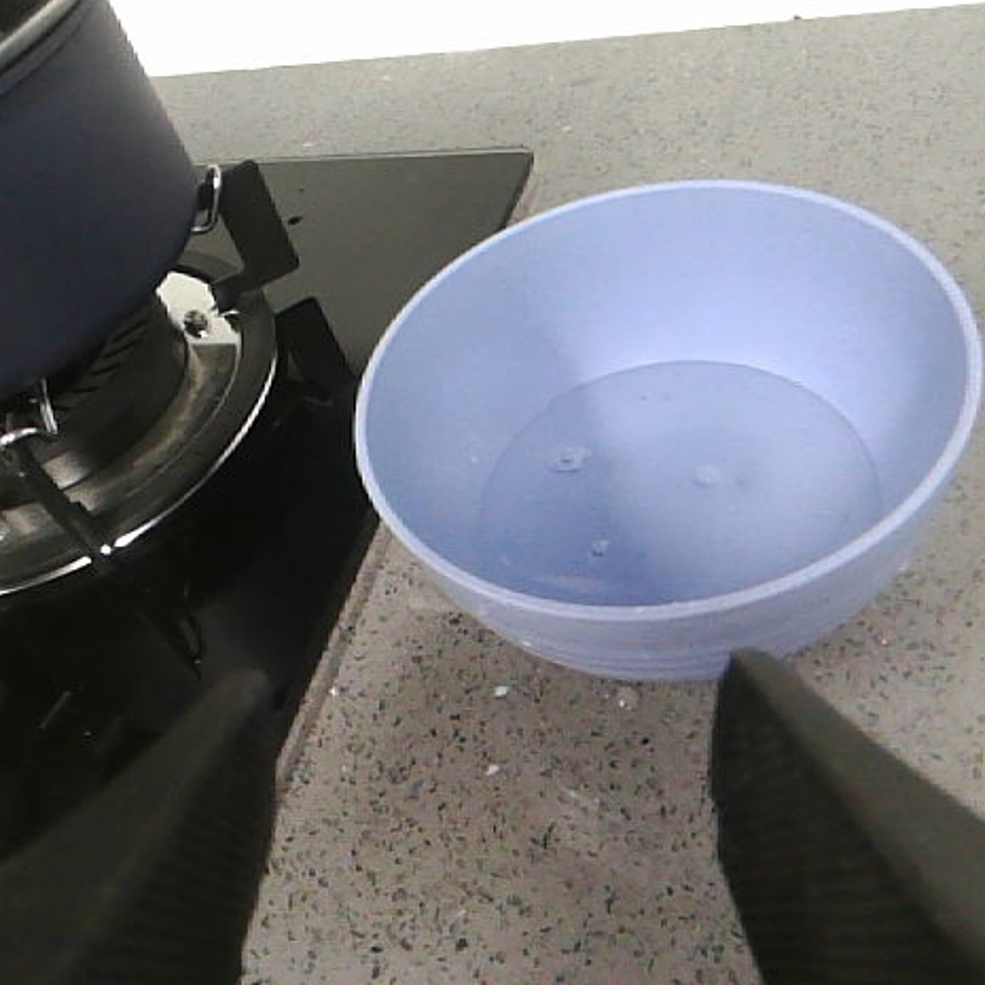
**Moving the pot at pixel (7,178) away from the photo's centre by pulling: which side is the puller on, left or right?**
left

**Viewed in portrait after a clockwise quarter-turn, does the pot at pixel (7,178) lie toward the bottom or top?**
top

